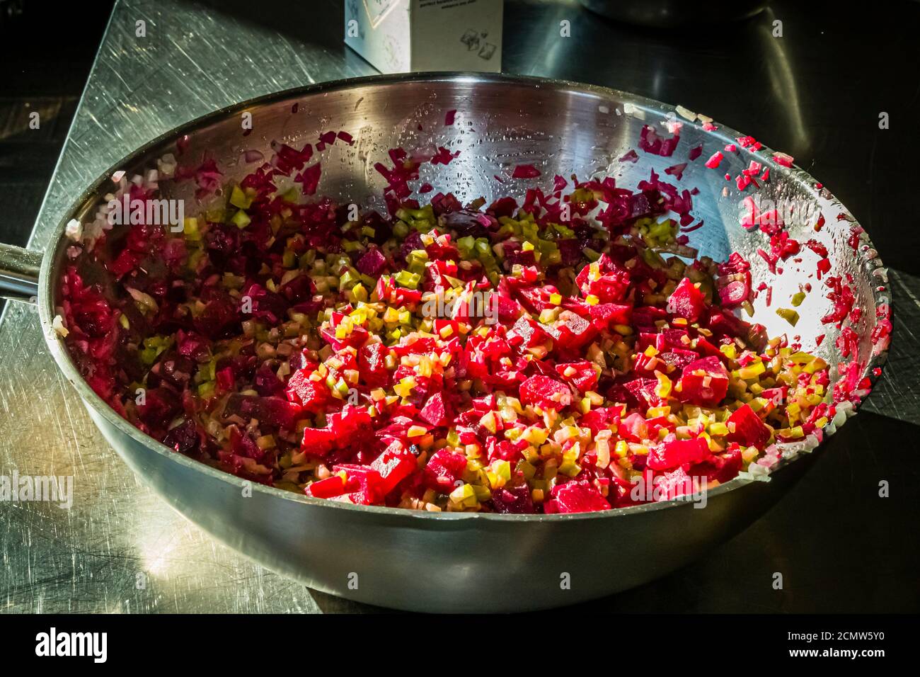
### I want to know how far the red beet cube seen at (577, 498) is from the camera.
about 50.0 centimeters

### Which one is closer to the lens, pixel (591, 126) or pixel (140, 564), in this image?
pixel (140, 564)

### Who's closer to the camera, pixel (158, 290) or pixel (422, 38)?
pixel (158, 290)

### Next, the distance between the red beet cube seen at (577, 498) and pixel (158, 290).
about 19.1 centimeters

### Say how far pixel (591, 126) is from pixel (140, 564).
about 26.2 centimeters

